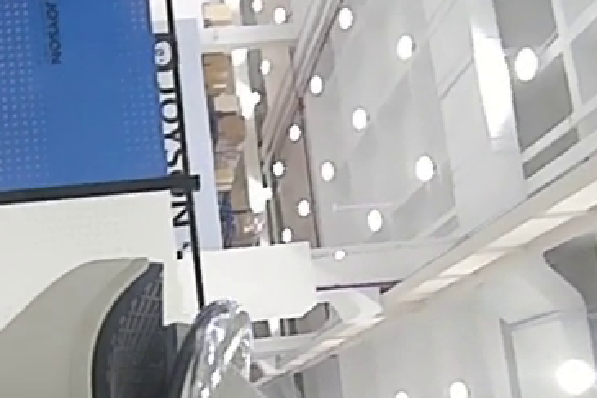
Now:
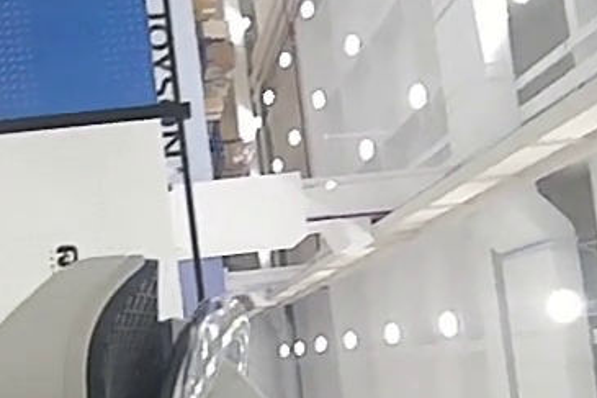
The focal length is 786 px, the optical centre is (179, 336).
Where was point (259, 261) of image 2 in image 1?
[268, 329]
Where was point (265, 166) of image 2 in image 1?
[275, 236]
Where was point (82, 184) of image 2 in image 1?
[92, 253]
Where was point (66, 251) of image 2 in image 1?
hidden
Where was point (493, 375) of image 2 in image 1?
out of view
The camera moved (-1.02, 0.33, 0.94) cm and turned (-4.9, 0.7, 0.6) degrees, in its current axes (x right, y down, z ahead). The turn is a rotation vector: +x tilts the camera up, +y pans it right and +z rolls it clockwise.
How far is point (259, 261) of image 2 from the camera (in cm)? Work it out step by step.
Same point in image 1: (268, 329)
Lens distortion: small
Without the rotation = (268, 329) rotated by (4.9, -0.7, -0.6) degrees = (258, 261)
Shift in x = 258 − 259 = -1 px, too small to triangulate
Depth ≈ 1088.0 cm
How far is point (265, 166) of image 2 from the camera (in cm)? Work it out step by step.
Same point in image 1: (275, 236)
Lens distortion: small
Without the rotation = (275, 236) rotated by (4.9, -0.7, -0.6) degrees = (265, 166)
Shift in x = 265 − 265 = 0 px, too small to triangulate
Depth ≈ 1017.8 cm
